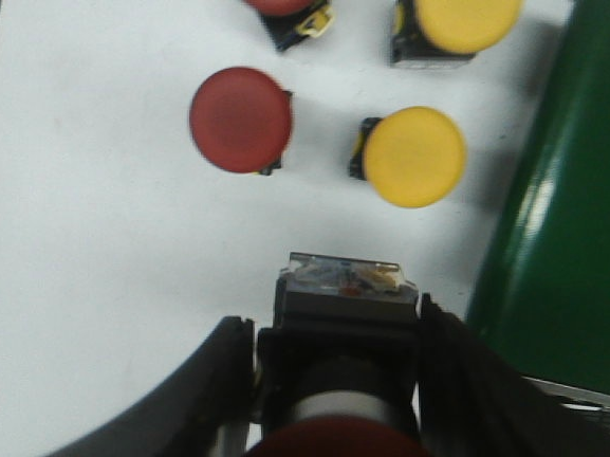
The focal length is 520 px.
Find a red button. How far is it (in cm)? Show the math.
Location: (240, 111)
Endpoints: (195, 96), (286, 142)
Size in pixels = √((286 − 195)² + (142 − 96)²) = 102 px
Actual size ≈ 3.7 cm
Depth = focal length × actual size / size in pixels = 520 × 3.7 / 102 = 18.9 cm
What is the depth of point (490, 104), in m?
0.27
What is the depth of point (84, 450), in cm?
6.9
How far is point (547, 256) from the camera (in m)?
0.21
